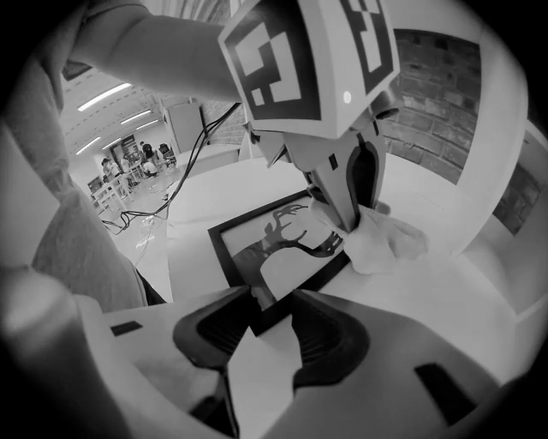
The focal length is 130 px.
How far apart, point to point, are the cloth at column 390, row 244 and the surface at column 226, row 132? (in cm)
167.5 cm

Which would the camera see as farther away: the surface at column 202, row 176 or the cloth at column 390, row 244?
the surface at column 202, row 176

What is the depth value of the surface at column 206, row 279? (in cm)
13.3 cm

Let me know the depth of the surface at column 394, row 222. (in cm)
11.2 cm

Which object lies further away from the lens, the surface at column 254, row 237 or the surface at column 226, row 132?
the surface at column 226, row 132

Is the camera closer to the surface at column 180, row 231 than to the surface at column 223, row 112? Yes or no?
yes

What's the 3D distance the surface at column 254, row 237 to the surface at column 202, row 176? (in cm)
38.0 cm

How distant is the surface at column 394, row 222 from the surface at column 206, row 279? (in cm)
22.0 cm

